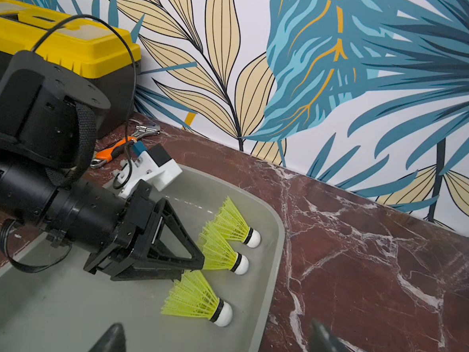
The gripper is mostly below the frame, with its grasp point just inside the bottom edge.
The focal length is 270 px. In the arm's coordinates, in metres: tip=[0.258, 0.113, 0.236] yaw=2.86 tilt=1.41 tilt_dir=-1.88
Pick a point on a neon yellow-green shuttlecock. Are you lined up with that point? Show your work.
Neon yellow-green shuttlecock: at (231, 225)
Where the gripper would land if lowered straight down: below the picture
Offset right in the picture ≈ 0.051 m
Offset up in the picture ≈ 0.238 m
Picture right, in the arm's axes = (cos(yaw), sin(yaw)) = (cos(2.86), sin(2.86)) = (-0.961, 0.278)
Picture up, in the arm's axes = (-sin(yaw), cos(yaw)) = (-0.278, -0.961)
Move = offset right × picture right + offset up × picture up = 0.051 × (-0.961, 0.278) + 0.238 × (-0.278, -0.961) = (-0.115, -0.215) m
Goal = tip + move = (0.258, 0.113) + (-0.115, -0.215) = (0.143, -0.102) m
Length of the move = √((-0.115)² + (-0.215)²) = 0.244 m
Lined up (within 0.02 m)? 0.244 ≥ 0.02, so no
